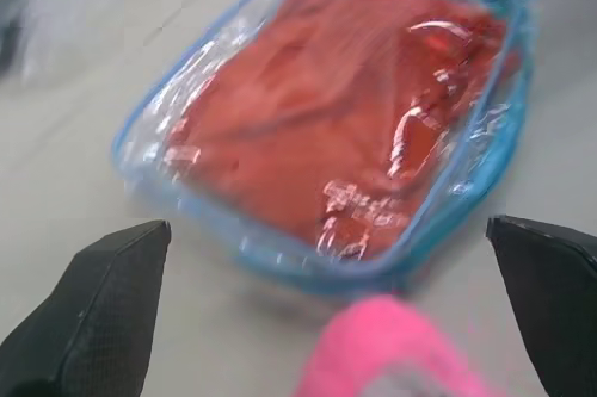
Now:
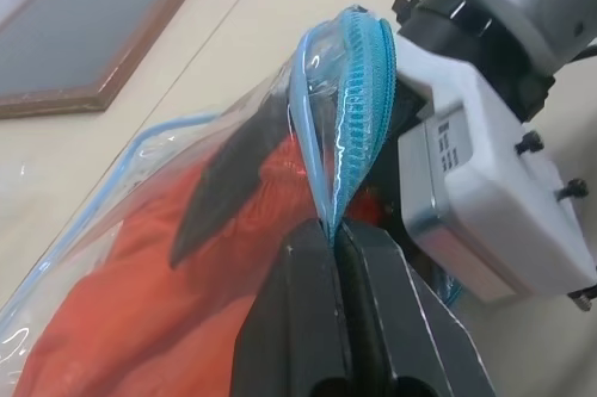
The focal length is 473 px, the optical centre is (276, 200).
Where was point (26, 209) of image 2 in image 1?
out of view
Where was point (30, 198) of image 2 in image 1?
out of view
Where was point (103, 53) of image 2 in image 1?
out of view
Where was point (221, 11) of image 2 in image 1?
out of view
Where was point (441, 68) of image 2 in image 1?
out of view
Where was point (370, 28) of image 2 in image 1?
out of view
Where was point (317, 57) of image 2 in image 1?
out of view
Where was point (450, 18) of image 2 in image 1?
out of view
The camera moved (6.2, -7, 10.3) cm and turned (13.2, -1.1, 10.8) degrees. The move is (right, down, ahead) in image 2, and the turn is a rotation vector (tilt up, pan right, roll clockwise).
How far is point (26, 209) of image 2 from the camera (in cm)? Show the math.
Same point in image 1: out of view, so can't triangulate
Depth by eye ≈ 36.9 cm
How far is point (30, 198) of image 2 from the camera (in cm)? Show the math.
Same point in image 1: out of view, so can't triangulate
Depth by eye ≈ 37.7 cm
